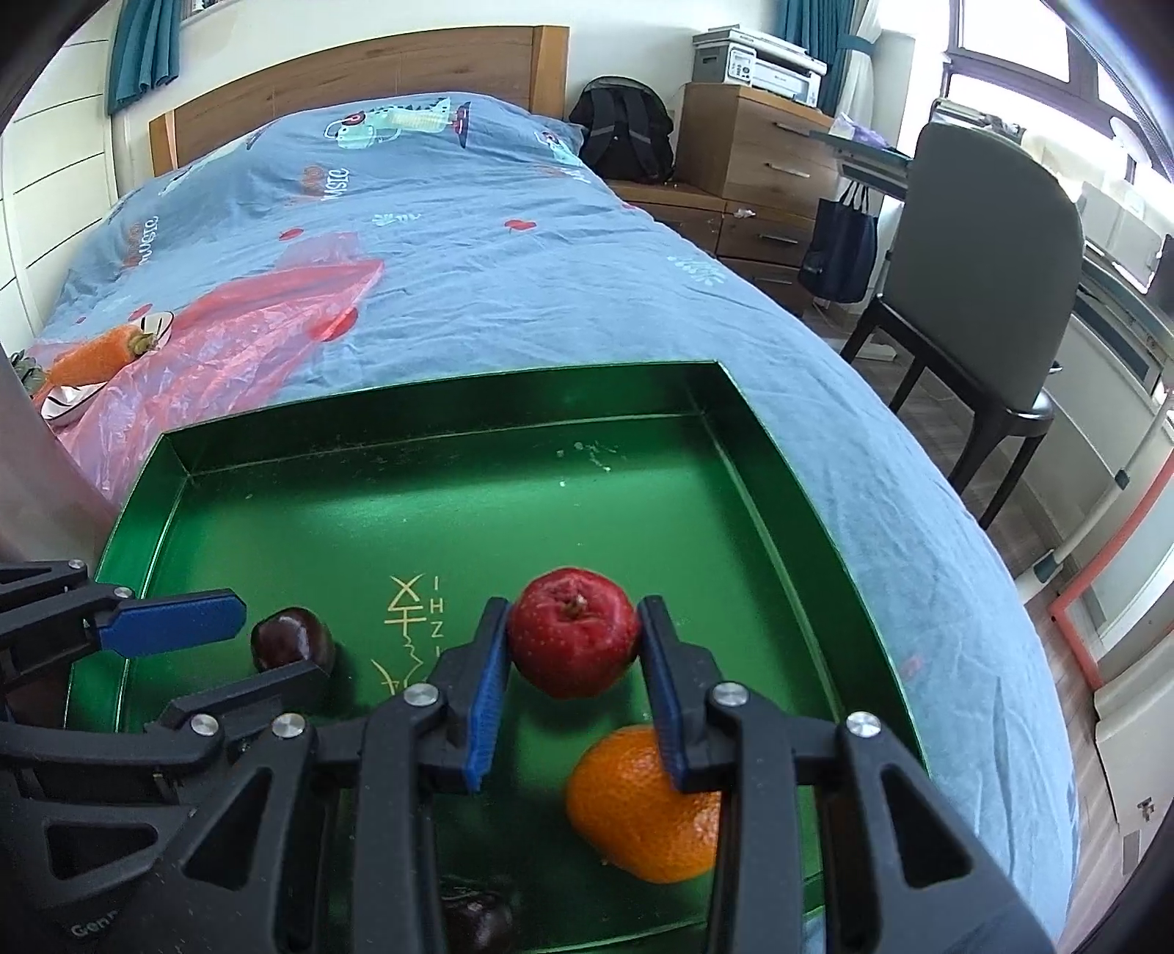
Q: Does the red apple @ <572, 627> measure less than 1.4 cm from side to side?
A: no
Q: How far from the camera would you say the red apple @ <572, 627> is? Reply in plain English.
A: The red apple @ <572, 627> has a depth from the camera of 9.8 cm.
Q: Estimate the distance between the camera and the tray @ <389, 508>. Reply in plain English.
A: From where the picture was taken, the tray @ <389, 508> is about 17.7 cm away.
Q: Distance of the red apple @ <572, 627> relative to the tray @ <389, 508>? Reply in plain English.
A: distance from the tray @ <389, 508> to the red apple @ <572, 627> is roughly 11.3 cm
